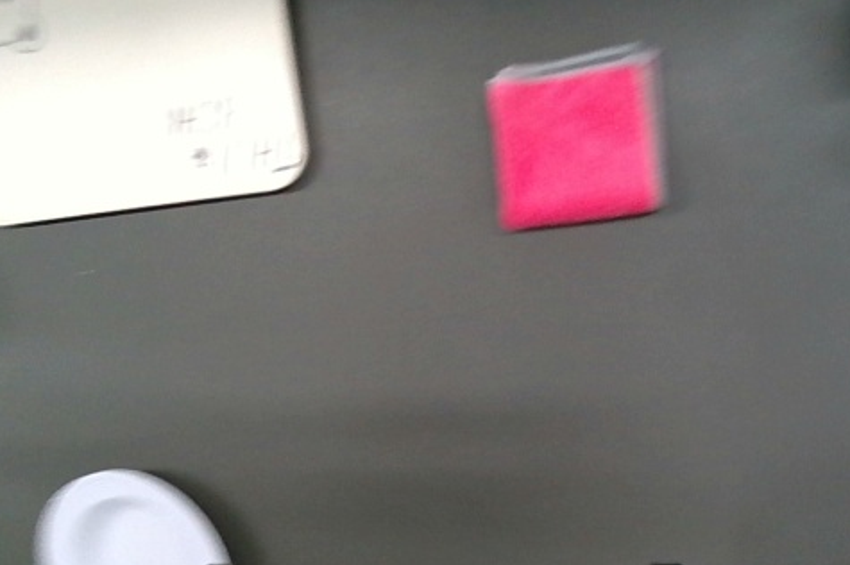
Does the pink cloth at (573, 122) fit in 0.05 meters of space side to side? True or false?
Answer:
False.
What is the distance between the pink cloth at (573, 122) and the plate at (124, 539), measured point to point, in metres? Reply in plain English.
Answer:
roughly 0.613 meters
